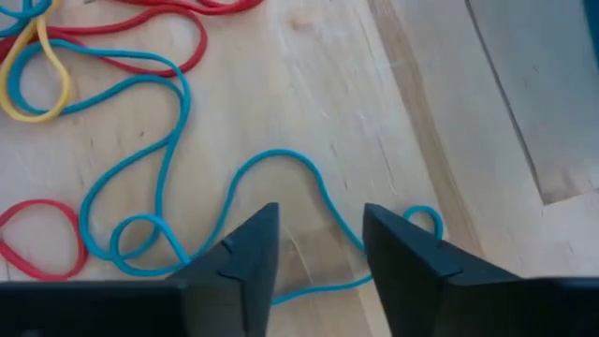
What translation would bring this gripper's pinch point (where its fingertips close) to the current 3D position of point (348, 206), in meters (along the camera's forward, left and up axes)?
(0.017, -0.010, 0.002)

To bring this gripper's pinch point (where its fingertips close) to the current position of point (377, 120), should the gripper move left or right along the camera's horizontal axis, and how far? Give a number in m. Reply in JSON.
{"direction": "right", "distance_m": 0.024}

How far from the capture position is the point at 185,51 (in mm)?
131

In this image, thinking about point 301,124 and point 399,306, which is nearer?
point 399,306

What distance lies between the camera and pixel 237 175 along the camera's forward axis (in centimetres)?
12.5

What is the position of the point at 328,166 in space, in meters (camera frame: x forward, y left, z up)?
(0.128, -0.013, 0.000)

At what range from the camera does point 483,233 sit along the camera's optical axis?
12.7cm

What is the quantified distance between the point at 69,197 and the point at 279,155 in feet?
0.282

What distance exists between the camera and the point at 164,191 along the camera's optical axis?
0.124 metres

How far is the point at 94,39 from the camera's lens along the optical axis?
13.0 cm

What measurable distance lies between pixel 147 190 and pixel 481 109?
14.6 cm

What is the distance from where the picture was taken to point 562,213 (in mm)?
129

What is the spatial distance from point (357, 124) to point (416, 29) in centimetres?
5.3

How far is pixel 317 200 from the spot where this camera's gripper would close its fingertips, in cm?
1.8

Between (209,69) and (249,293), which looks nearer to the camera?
(249,293)

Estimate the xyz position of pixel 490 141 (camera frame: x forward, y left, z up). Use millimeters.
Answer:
(132, -84, 11)

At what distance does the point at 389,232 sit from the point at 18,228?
14.0cm

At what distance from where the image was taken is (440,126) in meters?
0.132

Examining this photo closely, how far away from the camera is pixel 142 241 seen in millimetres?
121

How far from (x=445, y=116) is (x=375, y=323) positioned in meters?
0.091

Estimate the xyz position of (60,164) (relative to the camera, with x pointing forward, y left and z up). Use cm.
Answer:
(12.3, 9.7, 0.1)

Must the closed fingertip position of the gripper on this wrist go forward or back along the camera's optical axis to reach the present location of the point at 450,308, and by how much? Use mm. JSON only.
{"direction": "back", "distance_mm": 50}

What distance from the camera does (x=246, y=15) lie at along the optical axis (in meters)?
0.134

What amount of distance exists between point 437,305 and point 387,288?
0.084 ft

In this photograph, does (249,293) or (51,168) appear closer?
(249,293)
